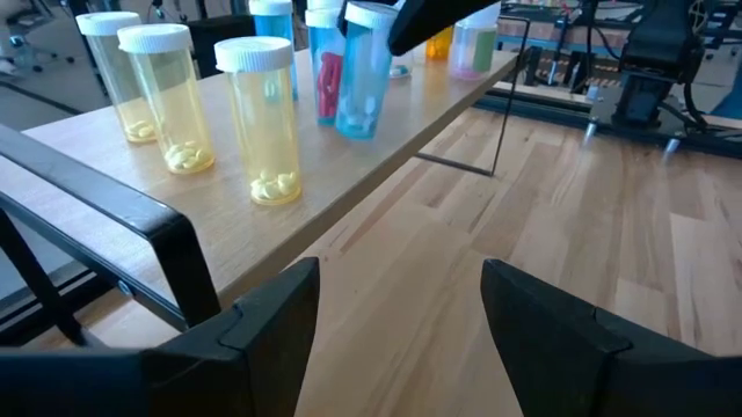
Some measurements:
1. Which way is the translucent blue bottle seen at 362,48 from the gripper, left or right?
left
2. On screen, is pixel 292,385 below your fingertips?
yes
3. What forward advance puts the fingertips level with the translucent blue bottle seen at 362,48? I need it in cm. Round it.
11
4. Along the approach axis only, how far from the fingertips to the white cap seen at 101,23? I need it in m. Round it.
0.09
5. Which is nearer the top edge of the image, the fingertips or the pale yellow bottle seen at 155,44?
the pale yellow bottle seen at 155,44
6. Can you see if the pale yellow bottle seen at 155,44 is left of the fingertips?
yes
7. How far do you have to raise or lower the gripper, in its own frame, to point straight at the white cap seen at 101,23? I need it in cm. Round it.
up 8
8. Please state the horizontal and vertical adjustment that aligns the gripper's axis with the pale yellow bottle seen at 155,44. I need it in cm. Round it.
left 10, up 7
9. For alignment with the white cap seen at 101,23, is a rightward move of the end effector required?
no
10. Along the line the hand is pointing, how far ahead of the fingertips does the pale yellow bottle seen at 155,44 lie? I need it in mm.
62
